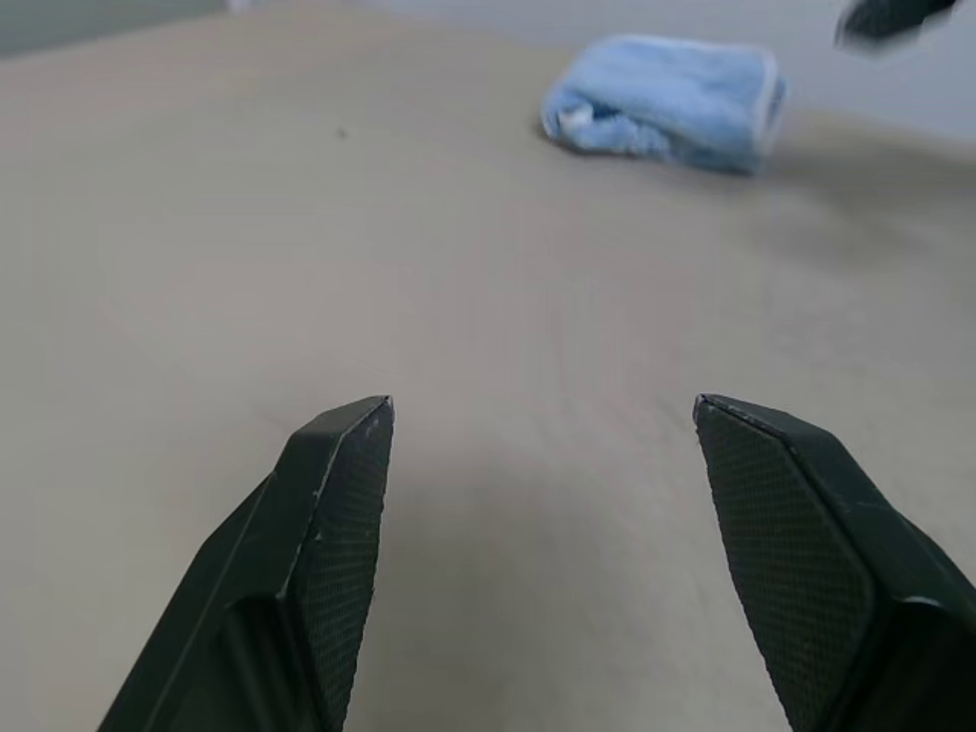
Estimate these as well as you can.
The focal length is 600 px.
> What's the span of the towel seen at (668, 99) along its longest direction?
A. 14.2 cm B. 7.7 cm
A.
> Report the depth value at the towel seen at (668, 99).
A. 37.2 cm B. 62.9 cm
A.
